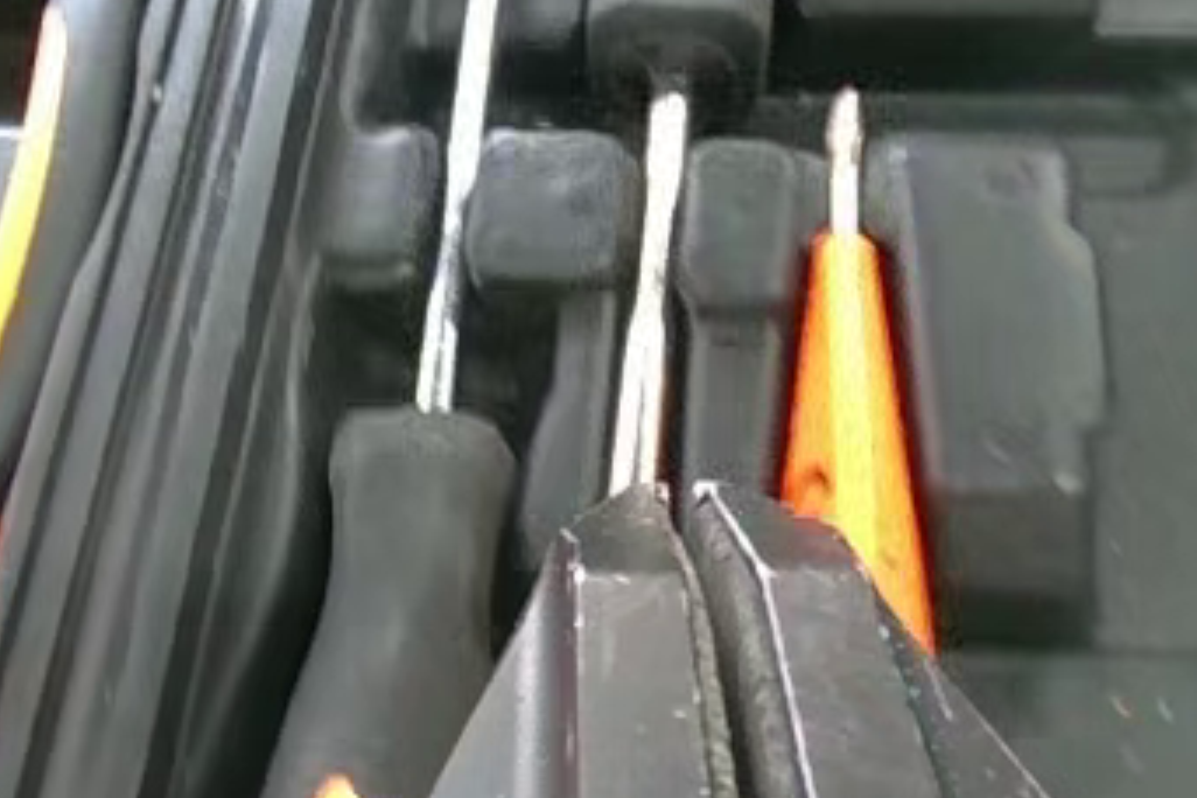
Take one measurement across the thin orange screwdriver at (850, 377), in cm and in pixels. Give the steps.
Real size ≈ 1.1 cm
Edges: (792, 385), (899, 371)
Size in the image = √((899 − 792)² + (385 − 371)²) = 108 px
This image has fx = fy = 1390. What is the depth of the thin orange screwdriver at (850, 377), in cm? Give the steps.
Distance = focal length × real size / size in the image = 1390 × 1.1 / 108 = 14.2 cm
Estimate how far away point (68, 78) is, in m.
0.158
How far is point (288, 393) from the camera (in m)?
0.143
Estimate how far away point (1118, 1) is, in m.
0.162
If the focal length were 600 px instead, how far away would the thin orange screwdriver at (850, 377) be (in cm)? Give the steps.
Distance = focal length × real size / size in the image = 600 × 1.1 / 108 = 6.1 cm
